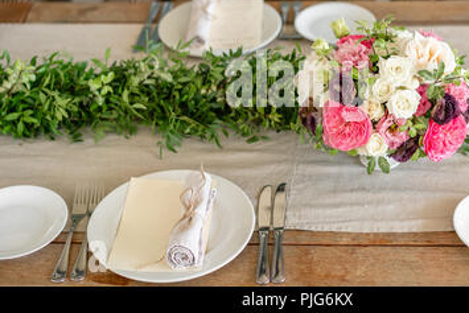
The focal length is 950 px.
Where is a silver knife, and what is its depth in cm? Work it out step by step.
Pixel: (279, 234)
Edge pixels: (278, 283), (280, 184)
Apparent span = sqrt((280 - 278)**2 + (283 - 184)**2) = 99 px
Actual span ~ 16.2 cm
Distance from the camera = focal length * actual span / apparent span = 950 * 16.2 / 99 = 155.5 cm
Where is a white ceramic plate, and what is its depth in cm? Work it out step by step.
Pixel: (219, 234)
Edge pixels: (89, 233), (252, 225)
Apparent span = sqrt((252 - 89)**2 + (233 - 225)**2) = 163 px
Actual span ~ 26.5 cm
Distance from the camera = focal length * actual span / apparent span = 950 * 26.5 / 163 = 154.4 cm
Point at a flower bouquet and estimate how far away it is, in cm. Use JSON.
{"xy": [386, 95], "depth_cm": 147.7}
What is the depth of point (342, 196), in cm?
162.3
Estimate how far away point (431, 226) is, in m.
1.560
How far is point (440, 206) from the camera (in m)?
1.596
